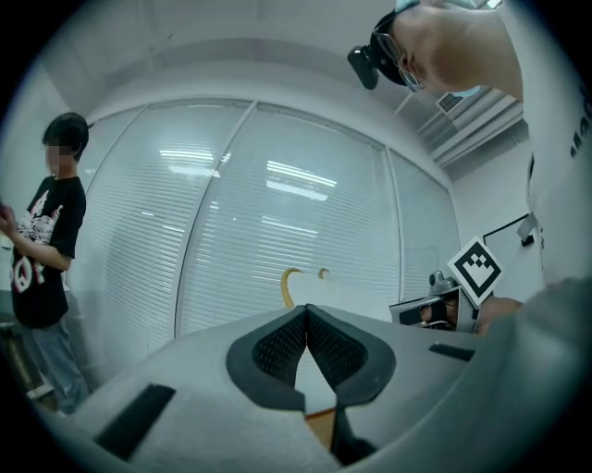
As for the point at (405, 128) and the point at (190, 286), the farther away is the point at (405, 128).
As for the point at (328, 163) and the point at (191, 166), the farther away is the point at (328, 163).
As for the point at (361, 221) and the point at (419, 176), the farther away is the point at (419, 176).
